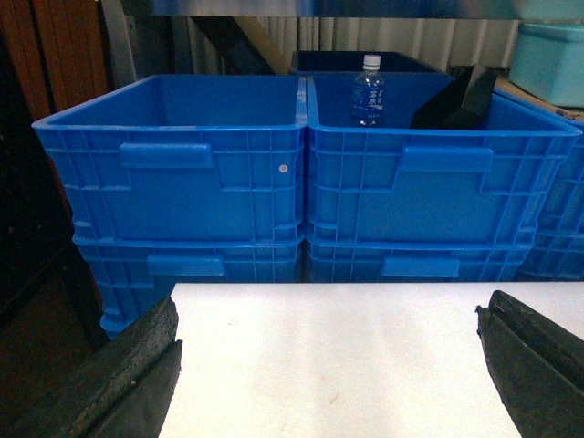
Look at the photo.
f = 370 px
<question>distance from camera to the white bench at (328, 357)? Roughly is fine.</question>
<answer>40 centimeters or so.</answer>
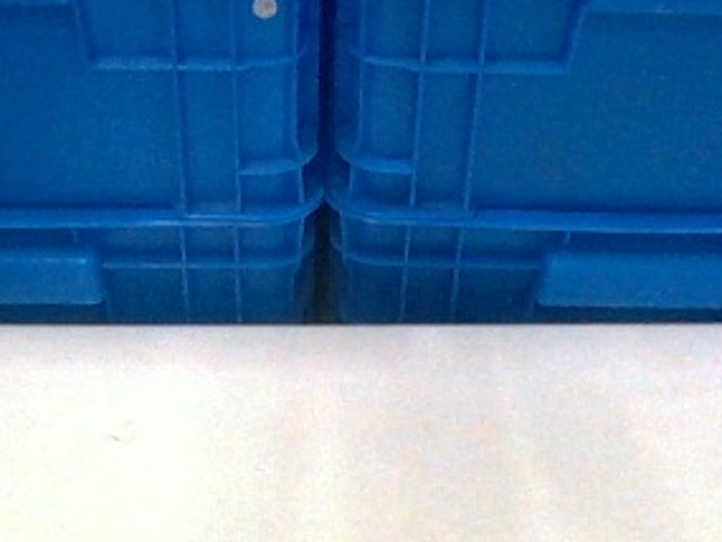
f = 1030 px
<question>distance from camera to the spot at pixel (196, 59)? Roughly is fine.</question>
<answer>43 centimeters or so.</answer>
